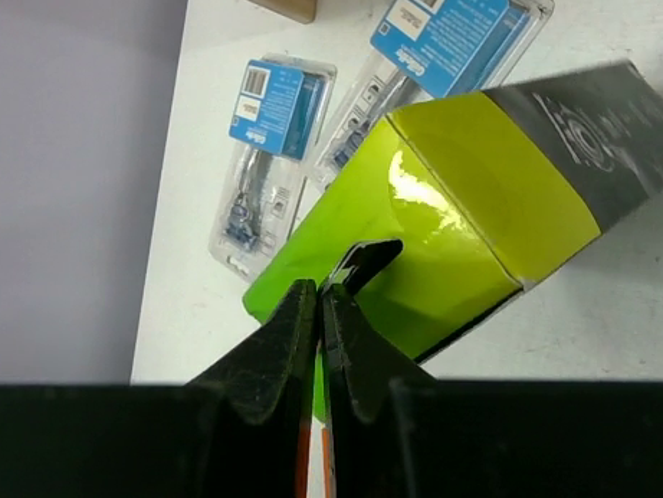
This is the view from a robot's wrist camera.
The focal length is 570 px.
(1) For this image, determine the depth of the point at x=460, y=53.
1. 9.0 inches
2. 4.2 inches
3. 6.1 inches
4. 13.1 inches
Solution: 4. 13.1 inches
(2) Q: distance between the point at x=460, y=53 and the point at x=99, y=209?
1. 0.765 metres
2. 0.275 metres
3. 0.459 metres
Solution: 3. 0.459 metres
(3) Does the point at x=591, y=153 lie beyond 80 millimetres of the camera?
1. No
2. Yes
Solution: 2. Yes
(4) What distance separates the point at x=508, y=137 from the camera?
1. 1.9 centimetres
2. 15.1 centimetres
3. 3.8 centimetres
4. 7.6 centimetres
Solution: 2. 15.1 centimetres
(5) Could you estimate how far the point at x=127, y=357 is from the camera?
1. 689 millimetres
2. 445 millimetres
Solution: 1. 689 millimetres
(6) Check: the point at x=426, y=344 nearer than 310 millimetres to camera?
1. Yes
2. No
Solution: 1. Yes
